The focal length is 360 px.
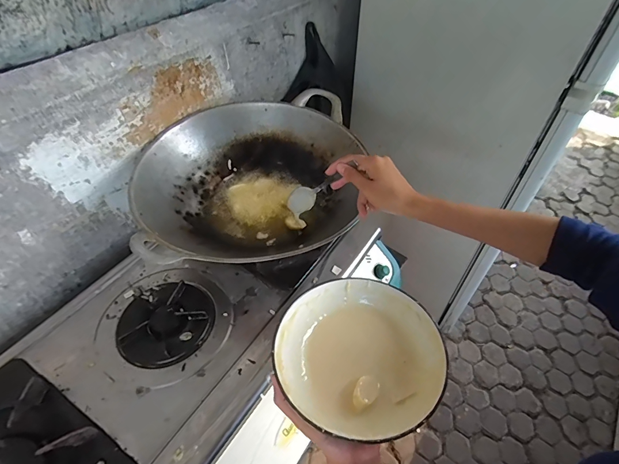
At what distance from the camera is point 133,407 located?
51.1cm

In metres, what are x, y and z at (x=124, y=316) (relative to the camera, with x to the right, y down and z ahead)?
(-0.279, 0.129, 0.588)

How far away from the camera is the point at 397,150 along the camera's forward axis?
3.255ft

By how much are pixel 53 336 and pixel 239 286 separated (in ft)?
0.882

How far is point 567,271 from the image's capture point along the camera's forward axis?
0.359 m

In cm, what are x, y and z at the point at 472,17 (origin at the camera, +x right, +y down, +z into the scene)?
(33.4, -43.8, 70.1)

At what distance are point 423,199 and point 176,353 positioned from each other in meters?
0.415

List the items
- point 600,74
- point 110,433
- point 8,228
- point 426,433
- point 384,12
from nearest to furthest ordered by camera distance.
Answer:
point 110,433, point 8,228, point 600,74, point 384,12, point 426,433

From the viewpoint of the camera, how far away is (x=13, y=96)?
1.630ft

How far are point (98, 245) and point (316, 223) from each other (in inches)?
15.21

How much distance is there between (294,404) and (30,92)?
511 mm

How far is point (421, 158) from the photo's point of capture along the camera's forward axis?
38.05 inches

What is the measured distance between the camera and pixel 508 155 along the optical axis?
811 mm

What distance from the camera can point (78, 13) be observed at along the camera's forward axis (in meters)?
0.579

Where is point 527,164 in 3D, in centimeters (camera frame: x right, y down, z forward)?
(50.8, -15.6, 78.4)

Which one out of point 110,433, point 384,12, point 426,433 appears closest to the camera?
point 110,433

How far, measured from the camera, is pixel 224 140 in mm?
706

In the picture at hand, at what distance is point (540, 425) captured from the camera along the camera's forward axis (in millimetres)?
1251

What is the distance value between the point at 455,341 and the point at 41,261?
1.399 m

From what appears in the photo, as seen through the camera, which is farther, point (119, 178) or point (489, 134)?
point (489, 134)

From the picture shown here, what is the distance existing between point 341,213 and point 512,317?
4.353ft

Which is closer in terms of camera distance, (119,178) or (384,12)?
(119,178)

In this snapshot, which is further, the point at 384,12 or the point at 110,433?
the point at 384,12
